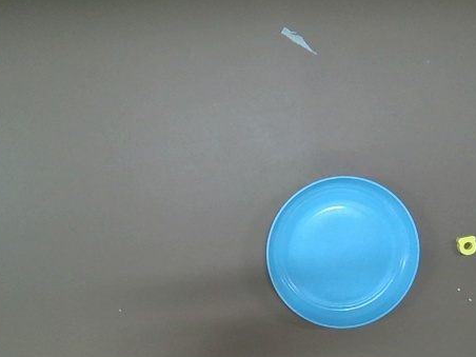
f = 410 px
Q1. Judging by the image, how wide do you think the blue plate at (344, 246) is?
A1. About 20 cm across.

